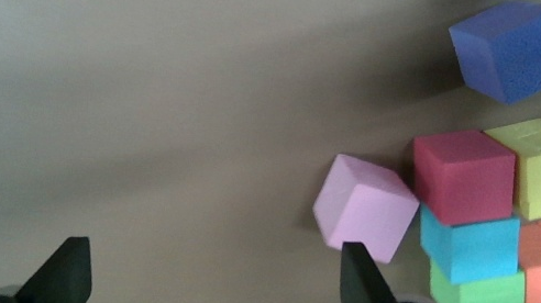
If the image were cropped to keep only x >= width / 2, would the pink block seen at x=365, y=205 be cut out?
No
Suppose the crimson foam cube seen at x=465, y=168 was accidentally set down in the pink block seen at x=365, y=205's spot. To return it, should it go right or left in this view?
Right
